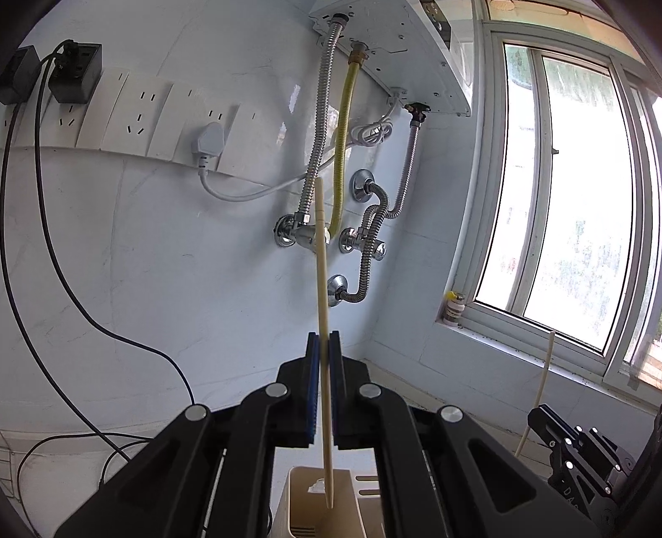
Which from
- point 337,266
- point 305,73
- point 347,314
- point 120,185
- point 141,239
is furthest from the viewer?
point 347,314

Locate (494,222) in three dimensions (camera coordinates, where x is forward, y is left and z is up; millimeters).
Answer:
(558, -418, 123)

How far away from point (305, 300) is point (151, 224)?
0.929ft

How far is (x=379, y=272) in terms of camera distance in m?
0.608

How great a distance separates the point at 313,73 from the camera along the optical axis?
30.5 cm

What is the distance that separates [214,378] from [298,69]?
0.477 metres

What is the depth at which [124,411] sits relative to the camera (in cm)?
23.1

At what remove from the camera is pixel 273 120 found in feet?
0.956

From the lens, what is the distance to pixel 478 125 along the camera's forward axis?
51.2 centimetres

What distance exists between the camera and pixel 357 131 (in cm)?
38.1

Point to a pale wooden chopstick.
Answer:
(320, 271)

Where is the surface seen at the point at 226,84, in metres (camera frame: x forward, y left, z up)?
(0.227, 0.121, 0.218)

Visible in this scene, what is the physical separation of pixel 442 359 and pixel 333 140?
0.527 meters

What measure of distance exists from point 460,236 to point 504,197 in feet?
0.620

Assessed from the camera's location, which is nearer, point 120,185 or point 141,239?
point 120,185

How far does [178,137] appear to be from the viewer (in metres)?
0.211

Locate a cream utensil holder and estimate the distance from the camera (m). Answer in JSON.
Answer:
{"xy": [308, 493], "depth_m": 0.177}

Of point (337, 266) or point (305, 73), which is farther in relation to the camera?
point (337, 266)

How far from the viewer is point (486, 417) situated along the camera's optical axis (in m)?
0.459
